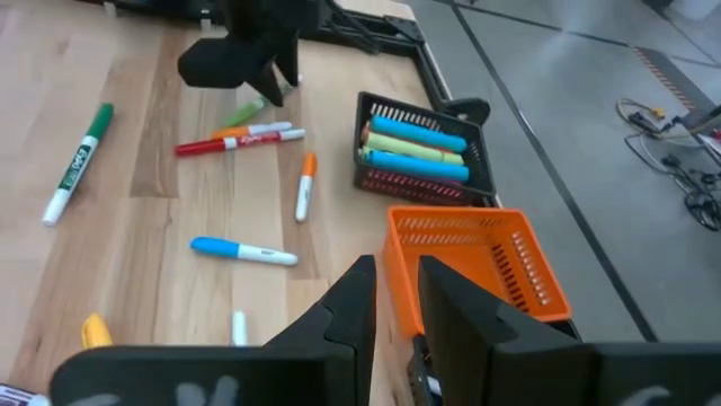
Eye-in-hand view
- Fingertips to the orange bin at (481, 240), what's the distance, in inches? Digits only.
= 12.1
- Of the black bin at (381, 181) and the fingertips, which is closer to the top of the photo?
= the black bin at (381, 181)
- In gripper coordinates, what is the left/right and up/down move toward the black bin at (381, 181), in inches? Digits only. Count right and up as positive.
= [0.4, -2.2]
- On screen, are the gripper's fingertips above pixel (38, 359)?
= yes
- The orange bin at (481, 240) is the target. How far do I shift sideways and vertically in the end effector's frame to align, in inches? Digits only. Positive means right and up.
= [4.6, -4.7]
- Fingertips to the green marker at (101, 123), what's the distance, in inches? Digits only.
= 14.0
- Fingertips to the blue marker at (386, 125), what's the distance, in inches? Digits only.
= 12.9
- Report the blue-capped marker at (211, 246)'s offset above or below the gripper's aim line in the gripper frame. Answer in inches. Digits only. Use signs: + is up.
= -3.3
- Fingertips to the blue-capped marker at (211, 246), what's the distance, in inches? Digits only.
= 9.3
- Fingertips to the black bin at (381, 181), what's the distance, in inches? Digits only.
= 10.9
